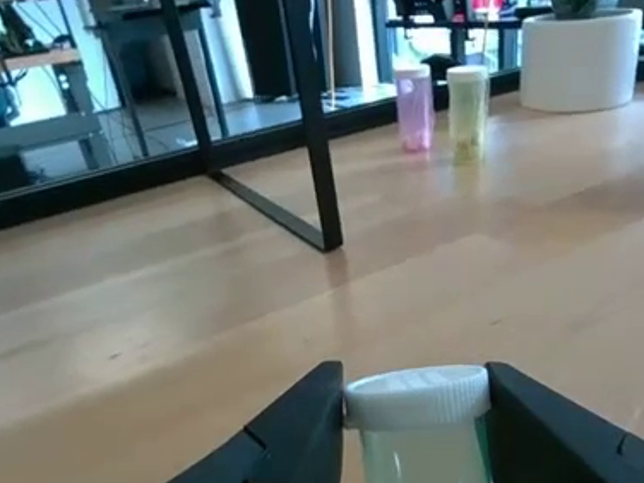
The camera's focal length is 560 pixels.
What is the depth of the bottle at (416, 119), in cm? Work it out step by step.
True size ≈ 6.1 cm
Edges: (412, 67), (419, 151)
Apparent size = √((419 − 412)² + (151 − 67)²) = 84 px
Depth = focal length × true size ÷ apparent size = 560 × 6.1 ÷ 84 = 40.7 cm
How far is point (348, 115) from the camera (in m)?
0.509
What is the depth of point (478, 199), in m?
0.334
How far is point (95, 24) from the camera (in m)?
3.223
